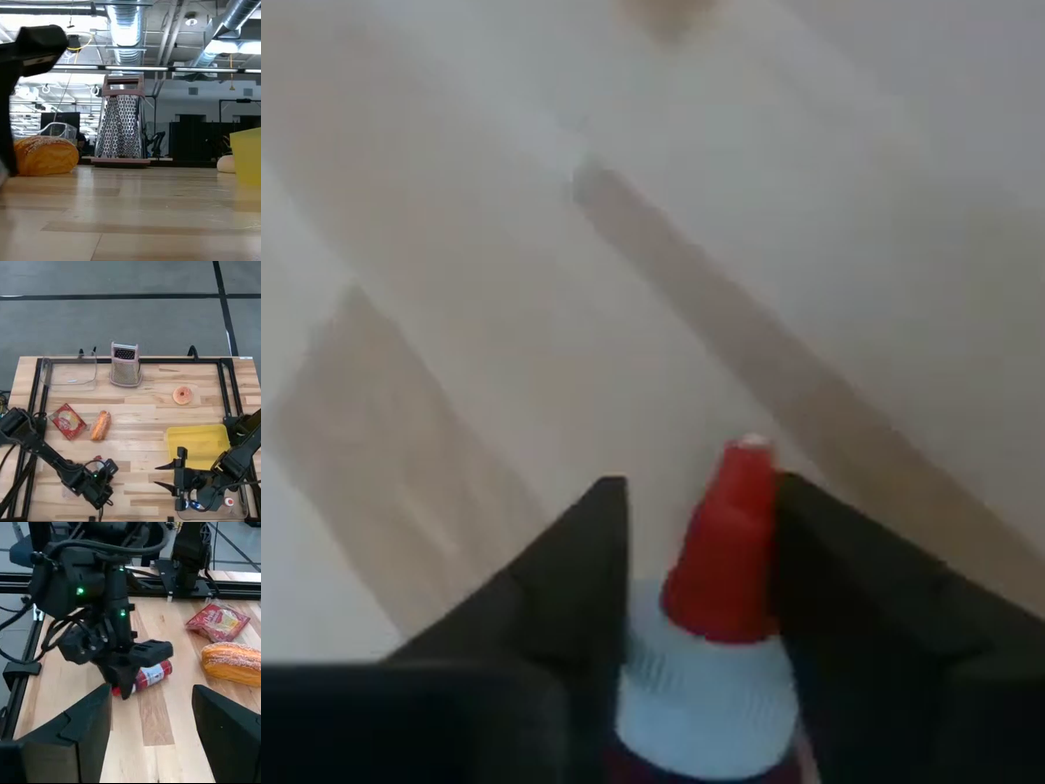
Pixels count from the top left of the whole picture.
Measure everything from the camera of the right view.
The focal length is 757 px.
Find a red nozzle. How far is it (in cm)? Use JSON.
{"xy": [730, 538], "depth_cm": 9.4}
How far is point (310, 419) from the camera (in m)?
0.16
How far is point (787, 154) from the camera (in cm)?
11.0
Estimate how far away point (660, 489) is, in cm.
12.4
